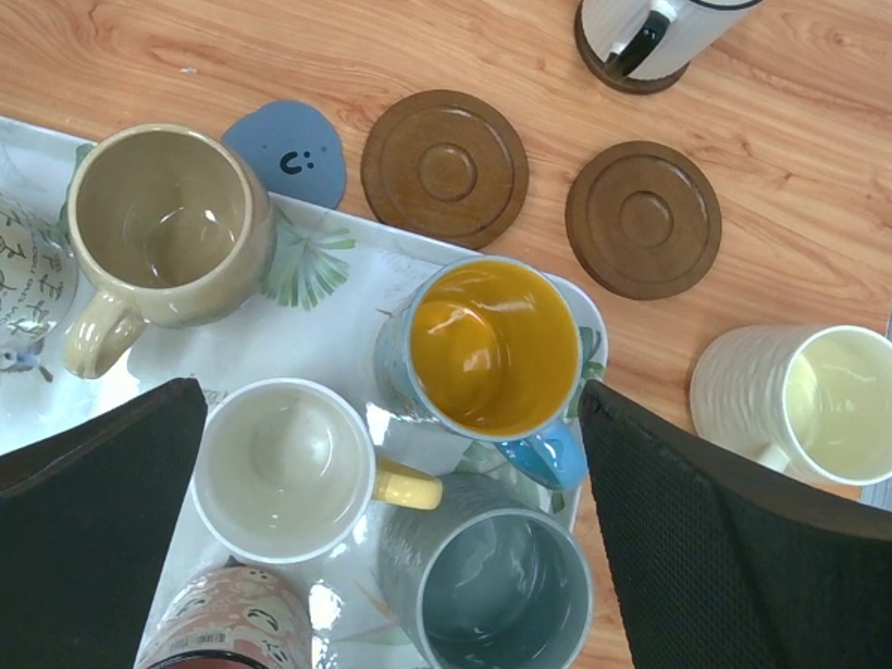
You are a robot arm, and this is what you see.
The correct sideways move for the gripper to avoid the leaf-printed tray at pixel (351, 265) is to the right.
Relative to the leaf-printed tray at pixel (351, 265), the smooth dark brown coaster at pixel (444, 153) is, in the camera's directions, 2.3 inches right, 2.9 inches up and 0.7 inches forward.
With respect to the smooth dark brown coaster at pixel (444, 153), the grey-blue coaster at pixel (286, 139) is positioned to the left in the frame.
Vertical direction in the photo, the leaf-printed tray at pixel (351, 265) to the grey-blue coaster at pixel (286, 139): up.
